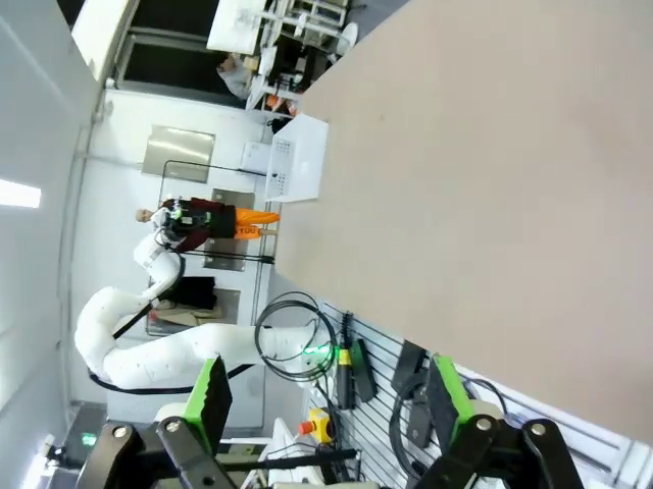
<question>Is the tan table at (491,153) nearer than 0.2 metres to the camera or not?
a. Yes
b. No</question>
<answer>b</answer>
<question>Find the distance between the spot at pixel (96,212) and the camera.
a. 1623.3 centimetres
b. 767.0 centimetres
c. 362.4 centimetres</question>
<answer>c</answer>
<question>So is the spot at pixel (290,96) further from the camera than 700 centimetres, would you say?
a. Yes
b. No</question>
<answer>b</answer>
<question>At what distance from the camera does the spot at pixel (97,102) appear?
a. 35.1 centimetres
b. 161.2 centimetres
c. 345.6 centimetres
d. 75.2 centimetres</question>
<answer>c</answer>
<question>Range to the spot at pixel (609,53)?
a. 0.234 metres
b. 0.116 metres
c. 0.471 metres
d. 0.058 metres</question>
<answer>a</answer>
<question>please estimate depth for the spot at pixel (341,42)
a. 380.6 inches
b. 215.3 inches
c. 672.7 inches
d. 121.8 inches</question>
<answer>d</answer>
